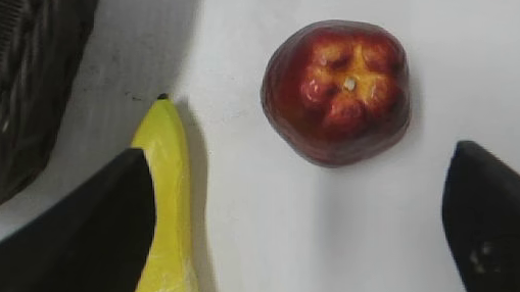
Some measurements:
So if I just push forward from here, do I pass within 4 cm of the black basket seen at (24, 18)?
no
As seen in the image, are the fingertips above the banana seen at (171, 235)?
yes
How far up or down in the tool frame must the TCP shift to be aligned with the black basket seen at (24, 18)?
2.3 cm up
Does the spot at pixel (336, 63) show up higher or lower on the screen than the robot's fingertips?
higher
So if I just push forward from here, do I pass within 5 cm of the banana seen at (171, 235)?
no
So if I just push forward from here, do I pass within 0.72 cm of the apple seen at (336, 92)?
no
